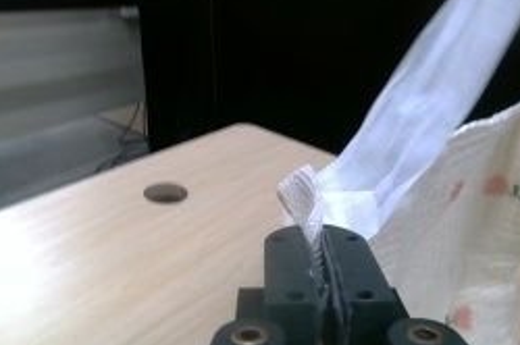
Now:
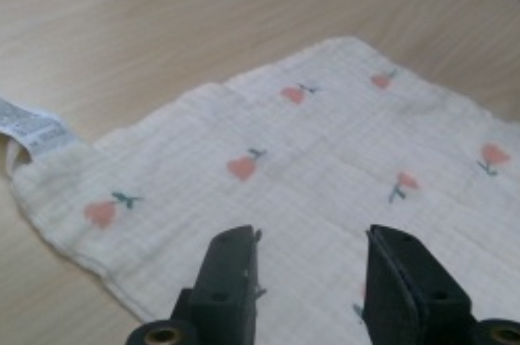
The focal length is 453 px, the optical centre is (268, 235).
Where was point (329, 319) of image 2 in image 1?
out of view
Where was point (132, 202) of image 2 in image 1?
out of view
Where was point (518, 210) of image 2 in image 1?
out of view
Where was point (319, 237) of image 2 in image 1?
out of view
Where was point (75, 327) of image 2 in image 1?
out of view
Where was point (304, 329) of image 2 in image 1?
out of view
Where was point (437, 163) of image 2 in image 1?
out of view
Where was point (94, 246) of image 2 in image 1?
out of view
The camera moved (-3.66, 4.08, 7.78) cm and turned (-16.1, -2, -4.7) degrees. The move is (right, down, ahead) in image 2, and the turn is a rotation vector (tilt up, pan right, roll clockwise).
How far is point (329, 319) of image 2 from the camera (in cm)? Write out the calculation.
Match in image 1: out of view, so can't triangulate
Estimated depth ≈ 19.9 cm
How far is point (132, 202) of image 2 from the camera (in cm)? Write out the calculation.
Match in image 1: out of view, so can't triangulate
Estimated depth ≈ 22.3 cm
